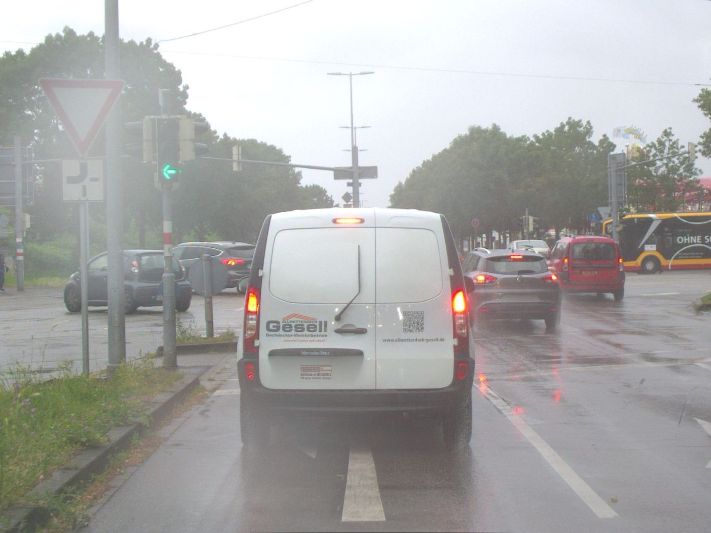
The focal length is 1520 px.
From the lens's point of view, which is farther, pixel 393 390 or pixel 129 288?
pixel 129 288

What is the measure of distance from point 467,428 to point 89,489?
2930 mm

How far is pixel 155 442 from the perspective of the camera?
11.5 metres

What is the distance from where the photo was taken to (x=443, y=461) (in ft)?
35.0

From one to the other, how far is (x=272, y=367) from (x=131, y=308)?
18.7 ft

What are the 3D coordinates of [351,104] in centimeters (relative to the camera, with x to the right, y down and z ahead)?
(-3, -112, 1063)

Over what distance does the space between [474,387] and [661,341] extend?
44.0 ft

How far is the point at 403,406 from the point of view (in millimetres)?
10622

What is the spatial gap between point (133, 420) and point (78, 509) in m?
3.66

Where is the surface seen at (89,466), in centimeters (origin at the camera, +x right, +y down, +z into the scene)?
(-164, 122, 939)

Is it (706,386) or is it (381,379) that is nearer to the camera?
(381,379)

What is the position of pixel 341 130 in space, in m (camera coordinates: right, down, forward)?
(-0.10, -0.94, 10.59)

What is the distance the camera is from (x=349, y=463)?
419 inches

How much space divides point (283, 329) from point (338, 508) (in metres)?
1.29

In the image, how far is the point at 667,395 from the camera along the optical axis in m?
15.5

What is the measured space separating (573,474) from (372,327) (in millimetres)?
1703

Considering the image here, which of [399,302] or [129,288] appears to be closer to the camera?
[399,302]

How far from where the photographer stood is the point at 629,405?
14556mm

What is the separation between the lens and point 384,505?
29.7 feet

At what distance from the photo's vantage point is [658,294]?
1575 inches

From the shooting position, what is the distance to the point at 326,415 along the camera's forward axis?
34.6 feet
